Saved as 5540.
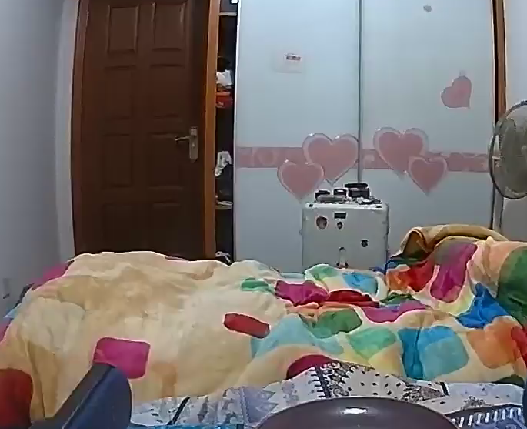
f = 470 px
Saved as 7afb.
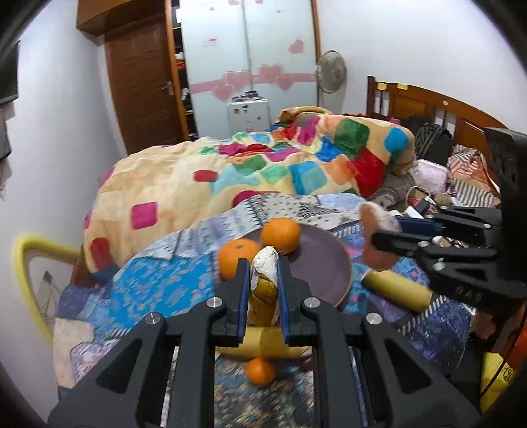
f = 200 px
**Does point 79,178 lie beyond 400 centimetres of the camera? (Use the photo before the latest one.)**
no

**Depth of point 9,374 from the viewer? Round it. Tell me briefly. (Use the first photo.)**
Approximately 68 centimetres.

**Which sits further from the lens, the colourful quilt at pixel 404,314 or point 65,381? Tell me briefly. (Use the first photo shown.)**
The colourful quilt at pixel 404,314.

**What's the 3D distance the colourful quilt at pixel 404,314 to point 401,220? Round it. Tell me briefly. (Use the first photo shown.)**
Around 155 centimetres, point to point.

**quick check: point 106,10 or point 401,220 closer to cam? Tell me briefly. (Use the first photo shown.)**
Closer: point 401,220

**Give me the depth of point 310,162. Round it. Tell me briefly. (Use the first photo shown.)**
Its depth is about 230 centimetres.

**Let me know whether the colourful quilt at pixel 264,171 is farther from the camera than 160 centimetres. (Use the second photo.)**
no

